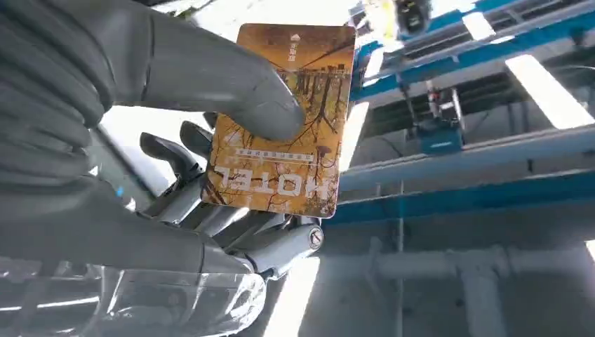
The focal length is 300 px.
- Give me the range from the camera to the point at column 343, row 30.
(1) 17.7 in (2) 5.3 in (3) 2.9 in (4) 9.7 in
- 2
